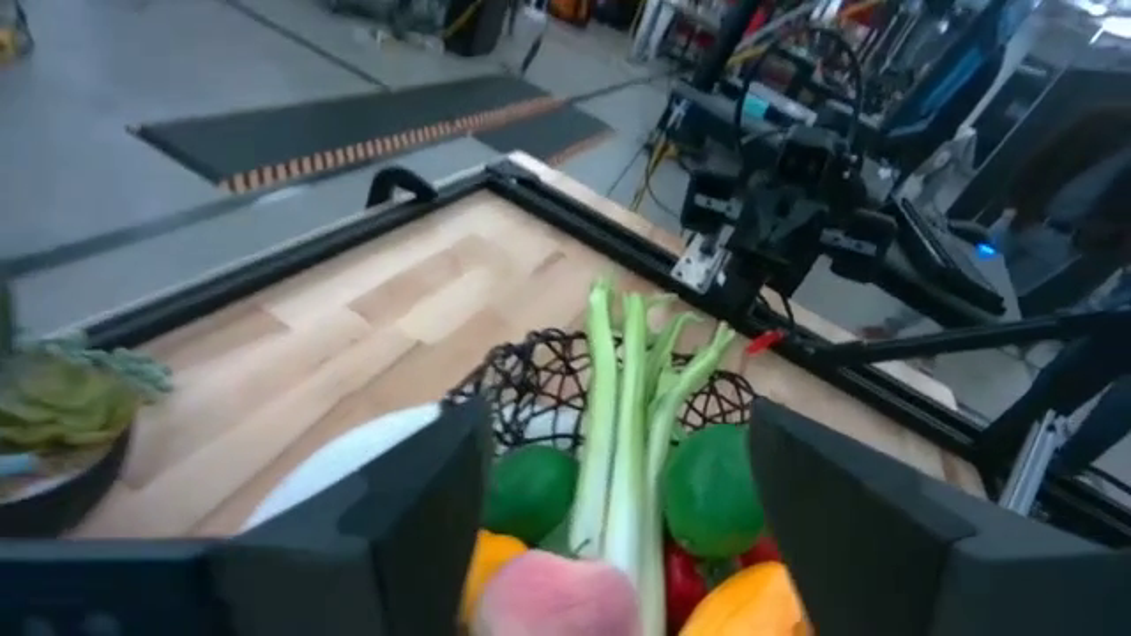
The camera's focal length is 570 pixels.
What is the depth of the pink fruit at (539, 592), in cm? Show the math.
Physical size ≈ 6.8 cm
Opposite edges: (485, 592), (635, 592)
Size in the image = 635 - 485 = 150 px
Distance = focal length × physical size / size in the image = 570 × 6.8 / 150 = 25.8 cm
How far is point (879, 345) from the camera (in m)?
0.676
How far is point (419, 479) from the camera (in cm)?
7.2
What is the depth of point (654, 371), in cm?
38.1
